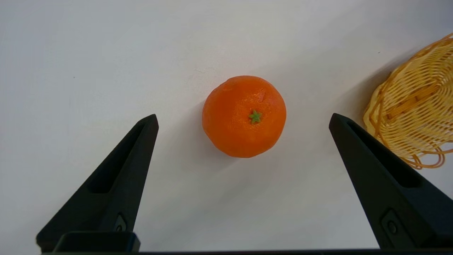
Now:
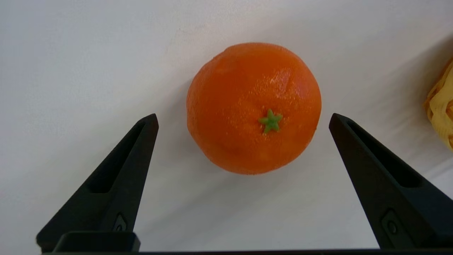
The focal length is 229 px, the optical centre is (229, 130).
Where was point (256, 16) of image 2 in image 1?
[244, 62]
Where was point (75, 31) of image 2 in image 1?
[130, 70]
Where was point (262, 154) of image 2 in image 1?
[251, 137]
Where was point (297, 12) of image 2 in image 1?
[270, 60]
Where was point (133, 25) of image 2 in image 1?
[167, 66]
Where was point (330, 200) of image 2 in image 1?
[304, 193]
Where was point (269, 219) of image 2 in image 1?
[259, 208]
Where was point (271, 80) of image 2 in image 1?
[254, 94]
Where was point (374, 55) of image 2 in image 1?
[323, 87]
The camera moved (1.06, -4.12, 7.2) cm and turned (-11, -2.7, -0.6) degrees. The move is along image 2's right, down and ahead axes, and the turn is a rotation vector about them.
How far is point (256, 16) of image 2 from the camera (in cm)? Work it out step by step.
Same point in image 1: (244, 62)
Lens distortion: small
Without the rotation = (244, 62) rotated by (11, 2.7, 0.6) degrees = (258, 10)
Shift in y = 10 - 16 = -6 px, too small to triangulate
Depth by eye ≈ 16.1 cm
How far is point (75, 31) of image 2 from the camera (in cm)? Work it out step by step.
Same point in image 1: (130, 70)
Lens distortion: small
Without the rotation = (130, 70) rotated by (11, 2.7, 0.6) degrees = (137, 21)
Shift in x = 137 - 75 = 62 px
Pixels from centre = 137 - 229 = -92 px
Depth = (focal length × move right - pixels from centre × move ahead) / shift = (229 × 1.06 - (-92) × 7.2) / 62 = (242.74 - (-662.4)) / 62 = 905.14 / 62 = 14.6 cm
